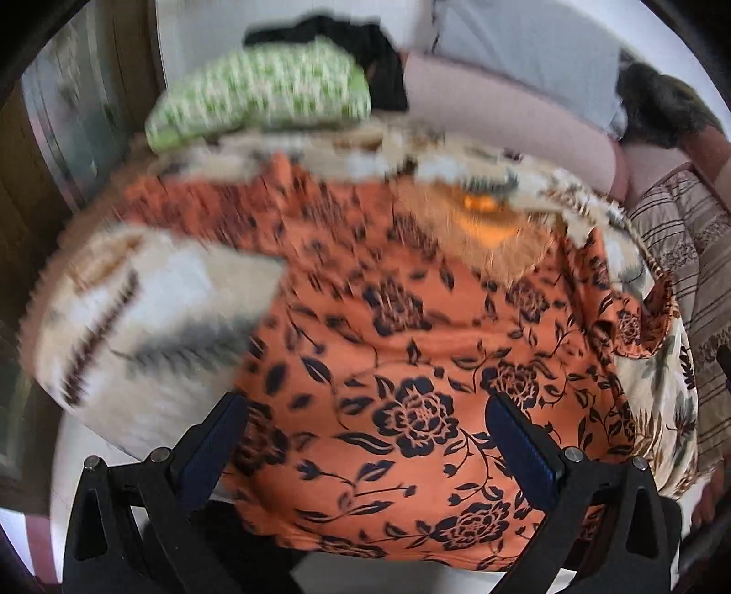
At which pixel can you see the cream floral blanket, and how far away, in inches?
column 151, row 311, 10 in
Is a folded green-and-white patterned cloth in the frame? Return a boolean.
True
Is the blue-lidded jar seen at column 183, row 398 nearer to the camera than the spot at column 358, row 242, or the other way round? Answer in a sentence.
No blue-lidded jar in view, so I can't say.
